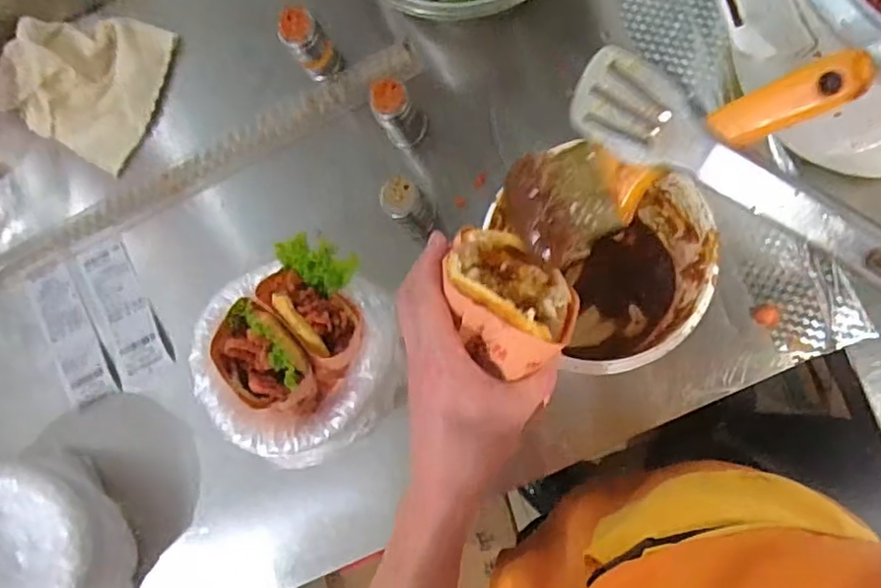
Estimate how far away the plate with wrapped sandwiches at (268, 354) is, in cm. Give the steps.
Opposite edges: (188, 364), (404, 364)
Physical size ≈ 20.7 cm
Apparent size = 404 - 188 = 216 px
Focal length ≈ 630 px
Depth = focal length × physical size / apparent size = 630 × 20.7 / 216 = 60.4 cm
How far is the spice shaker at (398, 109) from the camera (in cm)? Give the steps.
Opposite edges: (374, 81), (418, 144)
Physical size ≈ 7.9 cm
Apparent size = √((418 - 374)² + (144 - 81)²) = 77 px
Depth = focal length × physical size / apparent size = 630 × 7.9 / 77 = 64.6 cm
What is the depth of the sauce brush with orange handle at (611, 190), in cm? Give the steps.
Opposite edges: (527, 249), (865, 53)
Physical size ≈ 19.0 cm
Apparent size = √((865 - 527)² + (249 - 53)²) = 391 px
Depth = focal length × physical size / apparent size = 630 × 19.0 / 391 = 30.6 cm
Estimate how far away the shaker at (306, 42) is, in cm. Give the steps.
Opposite edges: (282, 9), (335, 76)
Physical size ≈ 8.9 cm
Apparent size = √((335 - 282)² + (76 - 9)²) = 85 px
Depth = focal length × physical size / apparent size = 630 × 8.9 / 85 = 66.0 cm
